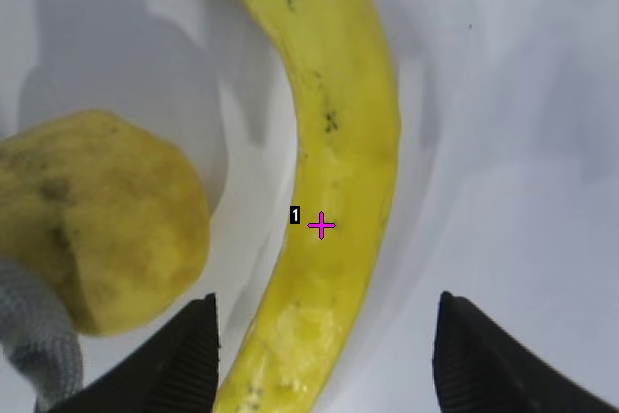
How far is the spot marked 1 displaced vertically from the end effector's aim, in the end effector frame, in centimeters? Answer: Up by 0.5 centimetres
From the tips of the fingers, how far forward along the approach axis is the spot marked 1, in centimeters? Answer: 5.0 centimetres
